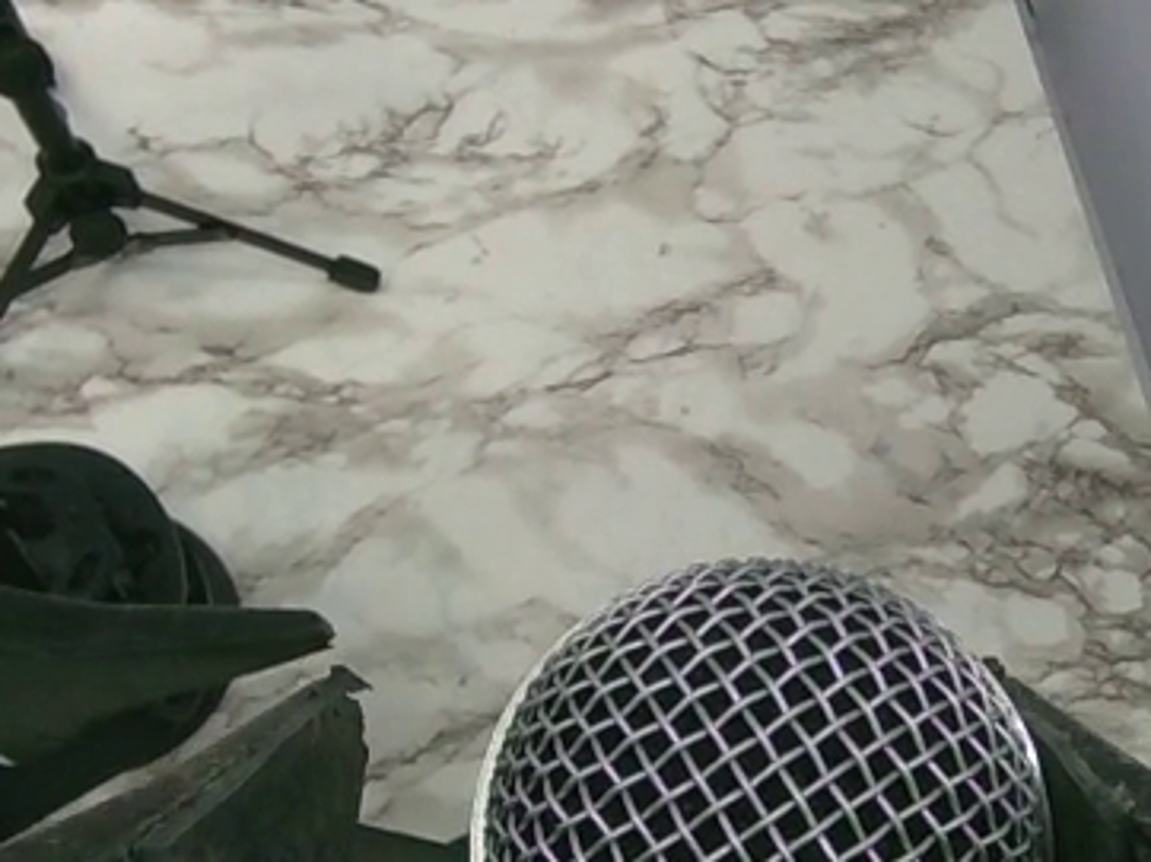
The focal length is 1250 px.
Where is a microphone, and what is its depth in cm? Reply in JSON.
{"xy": [764, 822], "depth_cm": 10.1}
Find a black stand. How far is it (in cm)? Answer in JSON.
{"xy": [81, 192], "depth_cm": 49.0}
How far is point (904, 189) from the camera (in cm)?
63.2
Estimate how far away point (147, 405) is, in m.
0.534
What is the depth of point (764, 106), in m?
0.637
